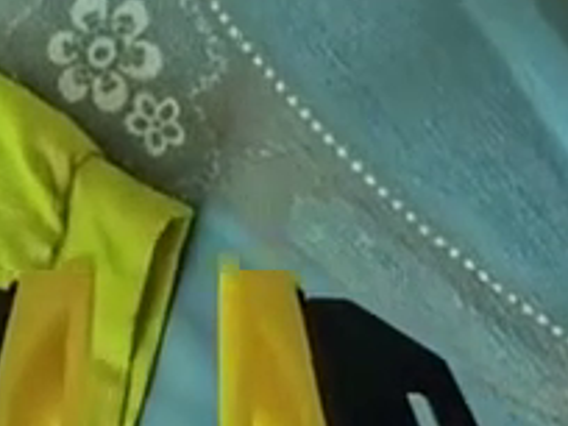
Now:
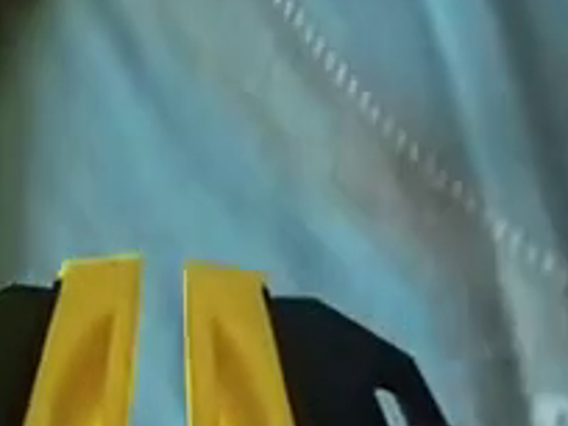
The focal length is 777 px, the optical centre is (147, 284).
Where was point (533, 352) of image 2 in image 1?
out of view
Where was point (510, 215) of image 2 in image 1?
out of view
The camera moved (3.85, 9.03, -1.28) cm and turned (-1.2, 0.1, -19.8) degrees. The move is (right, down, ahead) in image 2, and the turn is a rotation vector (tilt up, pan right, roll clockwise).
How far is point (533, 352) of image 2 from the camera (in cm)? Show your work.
In image 1: out of view, so can't triangulate
Depth by eye ≈ 17.1 cm
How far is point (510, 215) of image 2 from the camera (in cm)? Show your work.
In image 1: out of view, so can't triangulate
Depth by eye ≈ 17.1 cm
